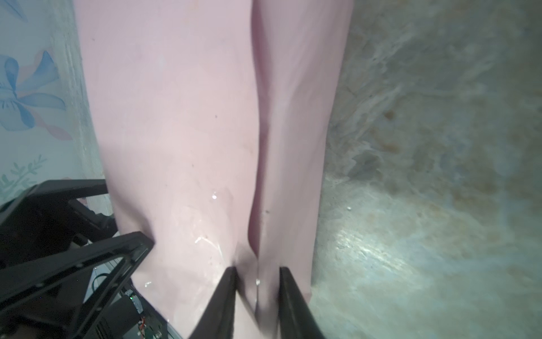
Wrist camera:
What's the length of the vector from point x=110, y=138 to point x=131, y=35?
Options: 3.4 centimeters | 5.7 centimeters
5.7 centimeters
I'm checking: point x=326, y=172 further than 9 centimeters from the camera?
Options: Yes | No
Yes
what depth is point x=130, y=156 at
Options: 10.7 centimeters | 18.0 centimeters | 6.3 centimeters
10.7 centimeters
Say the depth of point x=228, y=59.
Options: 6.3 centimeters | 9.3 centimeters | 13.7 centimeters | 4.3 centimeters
6.3 centimeters
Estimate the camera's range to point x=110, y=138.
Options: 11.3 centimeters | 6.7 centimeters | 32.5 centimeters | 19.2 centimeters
11.3 centimeters
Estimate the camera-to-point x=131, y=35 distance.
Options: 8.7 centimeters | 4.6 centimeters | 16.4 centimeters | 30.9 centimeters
8.7 centimeters
